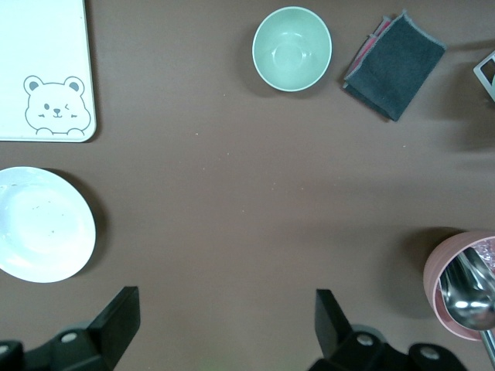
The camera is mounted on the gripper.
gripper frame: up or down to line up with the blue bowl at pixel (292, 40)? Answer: Up
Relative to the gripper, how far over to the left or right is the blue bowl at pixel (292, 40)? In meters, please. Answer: Right: 0.085 m
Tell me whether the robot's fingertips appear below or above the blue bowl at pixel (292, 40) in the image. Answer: Below
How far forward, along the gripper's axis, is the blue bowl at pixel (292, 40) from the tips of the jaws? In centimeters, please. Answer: 35.4 cm
